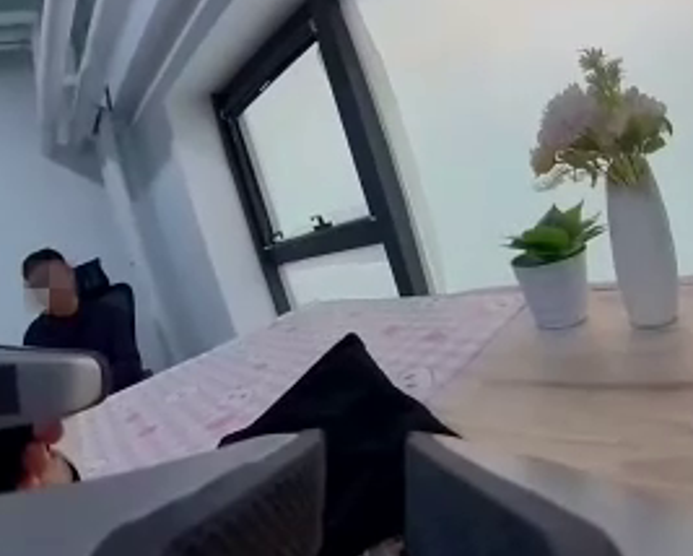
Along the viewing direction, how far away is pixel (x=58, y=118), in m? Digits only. 1.901
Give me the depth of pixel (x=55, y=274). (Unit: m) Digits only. 1.463
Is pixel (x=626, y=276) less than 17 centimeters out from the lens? nope
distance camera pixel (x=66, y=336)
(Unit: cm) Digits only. 149.0
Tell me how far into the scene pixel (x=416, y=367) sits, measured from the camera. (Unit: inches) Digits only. 21.7
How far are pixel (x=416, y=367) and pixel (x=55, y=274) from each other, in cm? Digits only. 161.4
